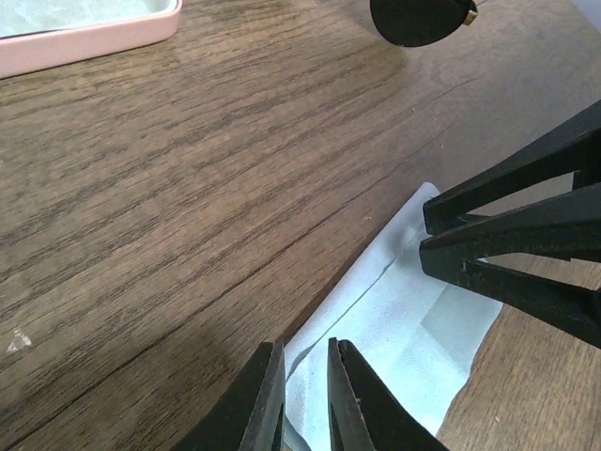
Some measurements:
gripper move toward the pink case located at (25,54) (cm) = 9.4 left, 7.3 up and 6.4 forward
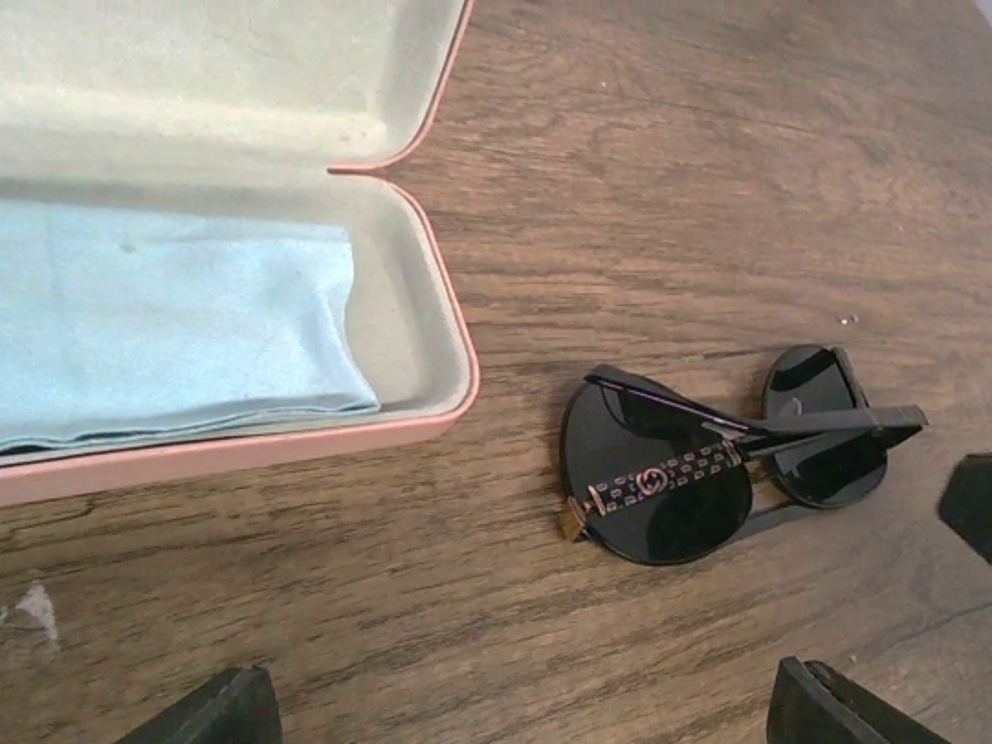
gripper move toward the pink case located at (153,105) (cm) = 8.0 left, 7.4 up and 9.8 forward
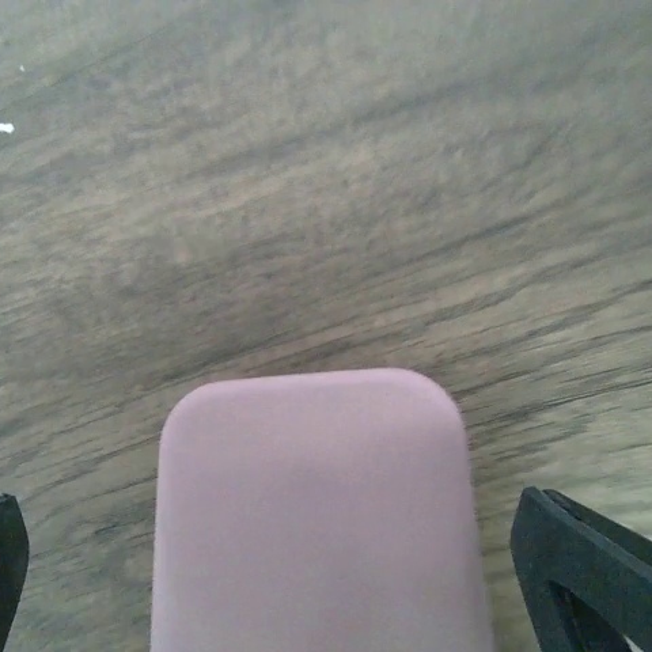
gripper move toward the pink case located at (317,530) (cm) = 1.0 right, 1.1 down and 0.9 forward
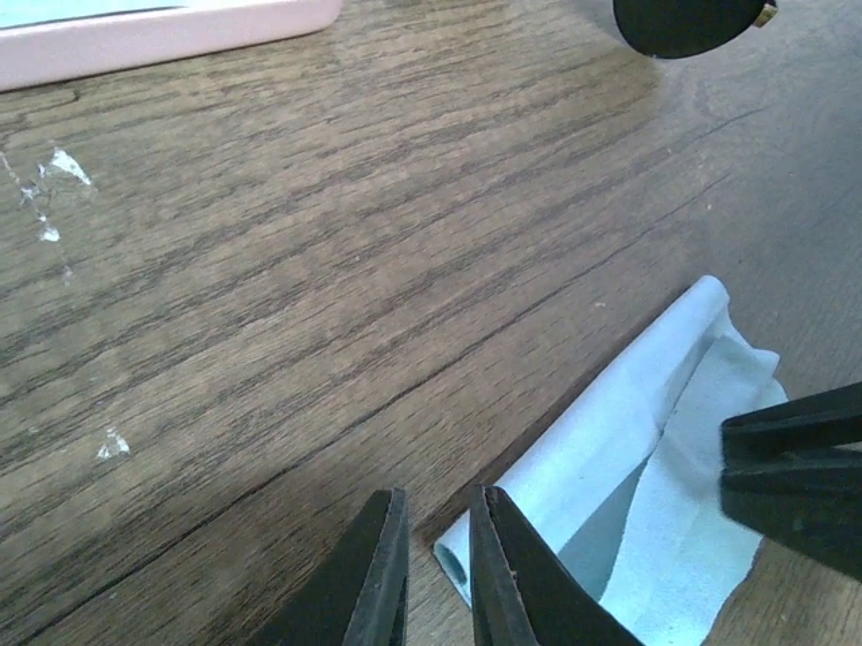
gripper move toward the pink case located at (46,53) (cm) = 8.5 left, 7.8 up and 5.6 forward
